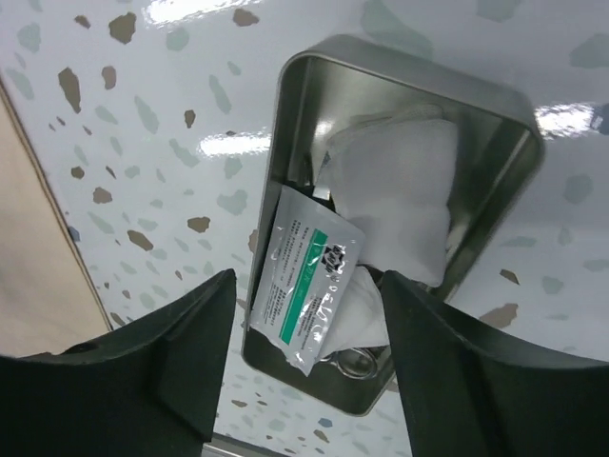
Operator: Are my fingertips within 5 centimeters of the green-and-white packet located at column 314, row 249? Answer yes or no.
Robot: yes
